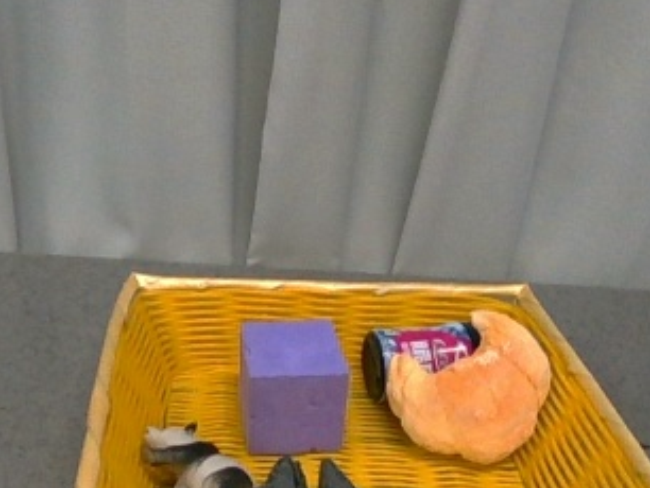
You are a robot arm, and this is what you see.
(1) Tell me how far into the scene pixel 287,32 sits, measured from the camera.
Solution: approximately 0.616 m
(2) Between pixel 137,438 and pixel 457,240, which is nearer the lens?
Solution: pixel 137,438
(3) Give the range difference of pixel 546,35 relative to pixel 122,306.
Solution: approximately 0.119 m
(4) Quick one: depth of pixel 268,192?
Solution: approximately 0.685 m
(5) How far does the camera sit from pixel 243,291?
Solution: approximately 0.581 m
